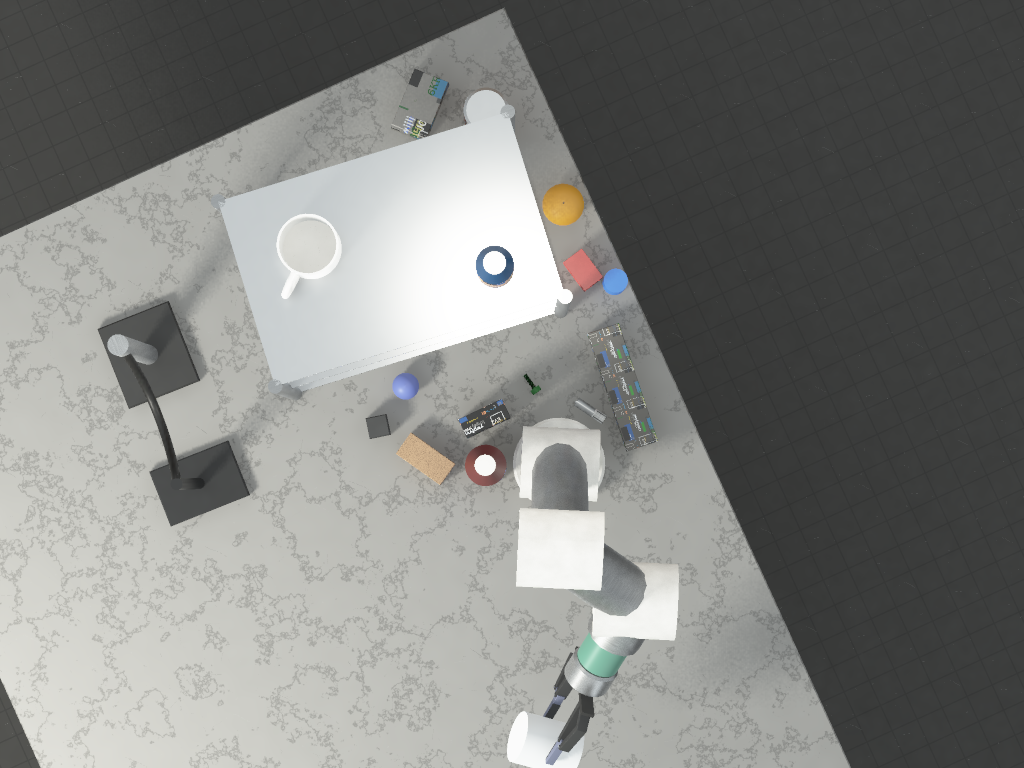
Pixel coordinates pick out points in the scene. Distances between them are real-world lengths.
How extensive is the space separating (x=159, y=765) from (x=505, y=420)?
72.5 cm

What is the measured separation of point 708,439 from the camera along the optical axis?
5659 millimetres

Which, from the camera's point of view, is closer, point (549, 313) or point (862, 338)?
point (549, 313)

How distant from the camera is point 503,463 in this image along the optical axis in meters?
4.789

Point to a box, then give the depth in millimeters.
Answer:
(425, 458), 4913 millimeters

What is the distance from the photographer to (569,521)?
437.9 centimetres

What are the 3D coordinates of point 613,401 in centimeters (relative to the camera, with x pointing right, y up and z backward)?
(15.0, -2.6, -490.0)

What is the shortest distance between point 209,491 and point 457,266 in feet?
2.081

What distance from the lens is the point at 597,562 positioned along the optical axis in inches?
171.73

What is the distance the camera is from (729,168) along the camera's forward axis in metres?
5.672

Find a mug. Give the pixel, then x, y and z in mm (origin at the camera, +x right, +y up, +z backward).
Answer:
[539, 742], at (39, -505, -4677)

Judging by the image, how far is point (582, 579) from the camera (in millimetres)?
4377

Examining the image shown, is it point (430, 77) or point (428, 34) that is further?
point (428, 34)

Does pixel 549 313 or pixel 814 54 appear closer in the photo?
pixel 549 313

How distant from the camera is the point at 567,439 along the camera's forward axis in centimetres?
479.6

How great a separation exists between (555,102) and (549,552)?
58.65 inches

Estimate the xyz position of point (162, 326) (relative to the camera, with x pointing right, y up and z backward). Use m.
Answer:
(-0.518, 0.085, -4.929)

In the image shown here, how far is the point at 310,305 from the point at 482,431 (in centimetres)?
49.8

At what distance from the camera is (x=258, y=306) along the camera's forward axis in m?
4.521
